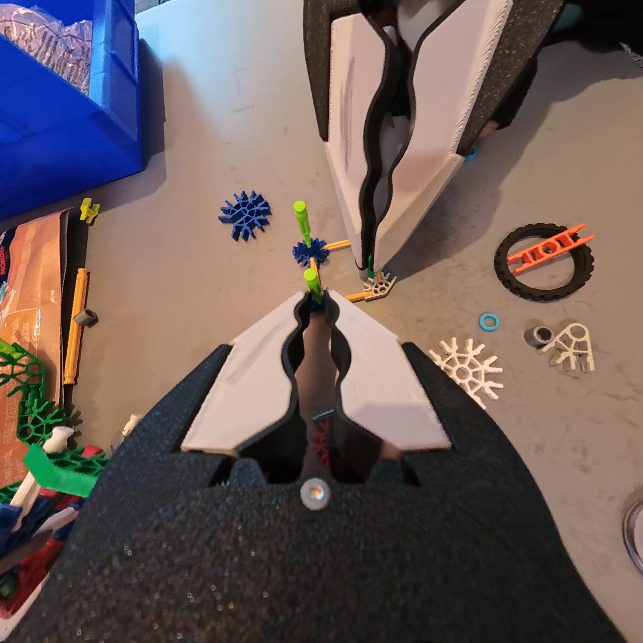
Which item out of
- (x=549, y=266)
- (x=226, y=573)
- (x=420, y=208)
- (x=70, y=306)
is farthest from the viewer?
(x=70, y=306)

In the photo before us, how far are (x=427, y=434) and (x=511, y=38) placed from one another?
12.2cm

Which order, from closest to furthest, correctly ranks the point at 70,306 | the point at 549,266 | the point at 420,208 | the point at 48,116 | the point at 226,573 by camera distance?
the point at 226,573 → the point at 420,208 → the point at 549,266 → the point at 48,116 → the point at 70,306

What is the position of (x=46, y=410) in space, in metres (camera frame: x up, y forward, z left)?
(-0.056, 0.170, 0.173)

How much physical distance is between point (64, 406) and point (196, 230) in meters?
0.150

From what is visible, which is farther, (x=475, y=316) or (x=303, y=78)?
(x=303, y=78)

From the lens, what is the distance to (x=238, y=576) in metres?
0.041

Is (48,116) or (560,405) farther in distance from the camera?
(48,116)

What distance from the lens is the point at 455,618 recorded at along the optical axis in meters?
0.038

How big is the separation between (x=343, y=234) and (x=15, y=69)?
0.199 meters

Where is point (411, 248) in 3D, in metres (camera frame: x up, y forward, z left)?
(0.045, 0.168, -0.056)

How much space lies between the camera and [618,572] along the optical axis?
0.113 meters

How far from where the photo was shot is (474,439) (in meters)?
0.065

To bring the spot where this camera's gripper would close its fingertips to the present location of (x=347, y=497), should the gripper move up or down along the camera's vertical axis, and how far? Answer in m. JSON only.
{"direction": "down", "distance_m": 0.048}

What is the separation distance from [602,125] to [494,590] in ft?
0.822

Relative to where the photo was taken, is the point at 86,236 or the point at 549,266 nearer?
the point at 549,266

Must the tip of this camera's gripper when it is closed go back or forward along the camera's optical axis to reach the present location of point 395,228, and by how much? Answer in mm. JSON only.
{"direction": "back", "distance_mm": 23}

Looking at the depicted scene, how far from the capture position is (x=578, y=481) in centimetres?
12.4

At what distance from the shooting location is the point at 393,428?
6.7cm

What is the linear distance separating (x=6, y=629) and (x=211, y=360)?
0.711 ft

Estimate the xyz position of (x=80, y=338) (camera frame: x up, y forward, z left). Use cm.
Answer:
(-1.2, 19.5, 17.4)

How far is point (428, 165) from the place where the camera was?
109mm

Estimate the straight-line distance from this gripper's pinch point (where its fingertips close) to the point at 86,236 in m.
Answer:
0.209

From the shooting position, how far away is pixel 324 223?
184mm

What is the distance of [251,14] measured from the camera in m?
0.257

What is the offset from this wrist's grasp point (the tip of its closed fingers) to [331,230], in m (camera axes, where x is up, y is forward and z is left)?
(0.045, 0.029, -0.006)

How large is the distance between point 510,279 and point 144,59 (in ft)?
1.266
